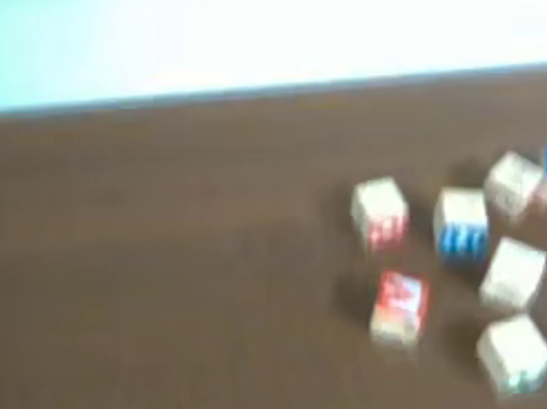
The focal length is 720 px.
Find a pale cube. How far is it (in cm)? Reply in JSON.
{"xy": [514, 352], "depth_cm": 43.8}
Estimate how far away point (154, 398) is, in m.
0.46
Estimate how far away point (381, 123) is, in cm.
60.1
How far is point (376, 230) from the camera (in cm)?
51.7
